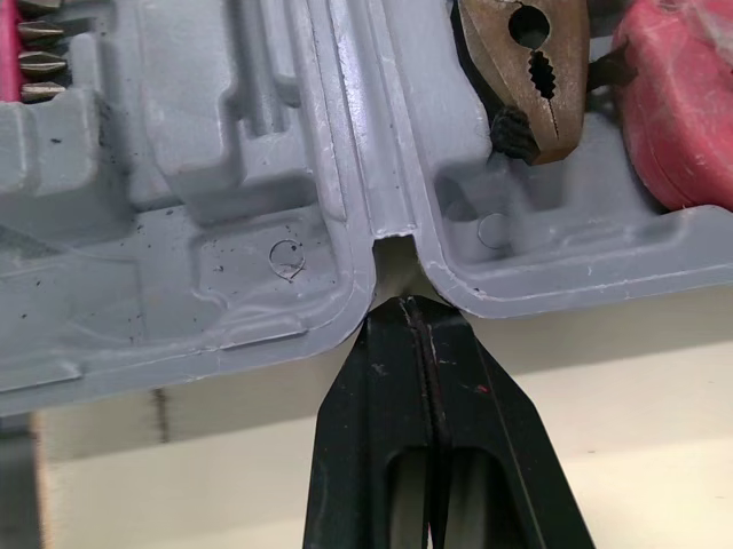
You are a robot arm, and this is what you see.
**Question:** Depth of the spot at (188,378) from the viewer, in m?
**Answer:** approximately 0.081 m

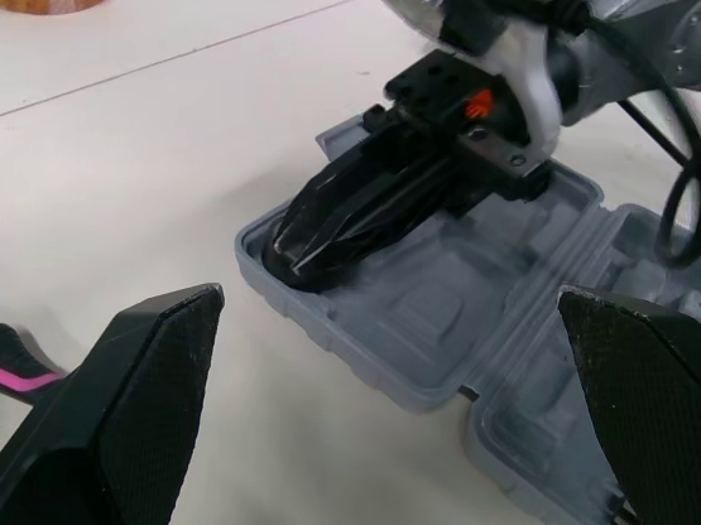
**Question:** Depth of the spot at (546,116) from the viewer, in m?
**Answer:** approximately 0.189 m

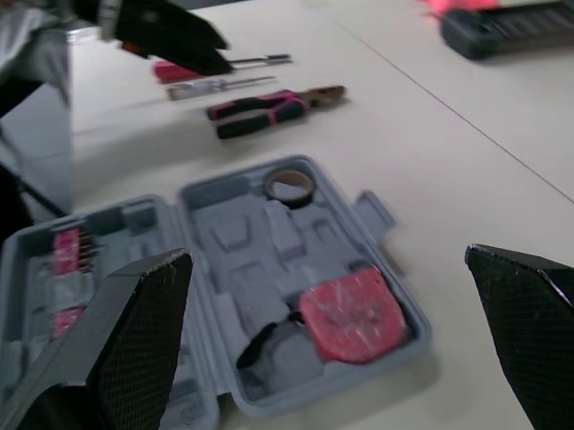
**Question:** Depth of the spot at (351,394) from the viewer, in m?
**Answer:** approximately 0.224 m

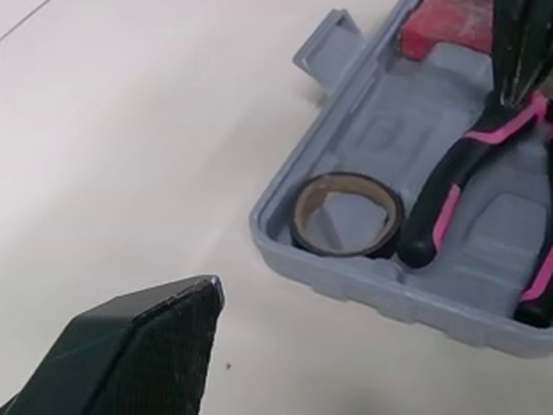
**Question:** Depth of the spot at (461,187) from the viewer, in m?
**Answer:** approximately 0.255 m

